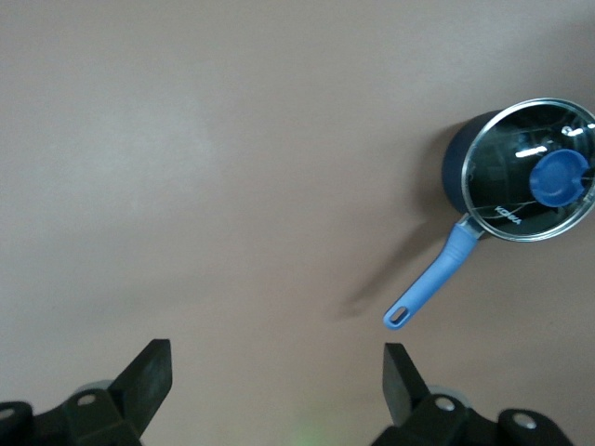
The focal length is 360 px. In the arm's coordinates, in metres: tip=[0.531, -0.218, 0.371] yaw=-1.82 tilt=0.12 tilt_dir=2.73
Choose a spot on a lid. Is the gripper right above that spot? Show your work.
Lid: at (530, 162)
Spot straight below the gripper: (298, 216)
Gap right in the image: about 0.274 m
Gap up in the image: about 0.077 m
Image right, in the arm's axes = (cos(yaw), sin(yaw)) = (cos(-1.82), sin(-1.82)) = (-0.247, -0.969)
Image up, in the arm's axes = (-sin(yaw), cos(yaw)) = (0.969, -0.247)
Move = gap right * image right + gap up * image up = 0.274 * (-0.247, -0.969) + 0.077 * (0.969, -0.247) = (0.007, -0.285) m
Goal = tip + move = (0.531, -0.218) + (0.007, -0.285) = (0.538, -0.503) m
Length of the move = sqrt(0.007^2 + (-0.285)^2) = 0.285 m
Lined up (within 0.02 m)? 0.285 >= 0.02, so no
